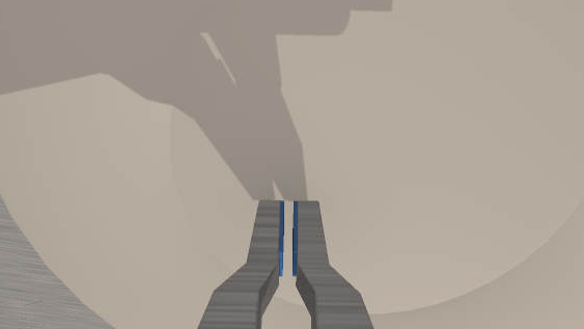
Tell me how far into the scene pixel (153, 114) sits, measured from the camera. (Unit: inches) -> 4.3 inches
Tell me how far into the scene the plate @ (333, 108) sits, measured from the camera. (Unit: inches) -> 4.3 inches
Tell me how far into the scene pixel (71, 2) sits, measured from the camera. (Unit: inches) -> 3.5 inches
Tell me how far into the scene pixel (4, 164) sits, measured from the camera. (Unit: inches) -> 4.3 inches
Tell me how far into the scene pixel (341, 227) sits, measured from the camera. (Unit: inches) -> 5.2 inches
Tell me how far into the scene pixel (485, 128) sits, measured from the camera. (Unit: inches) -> 4.4 inches
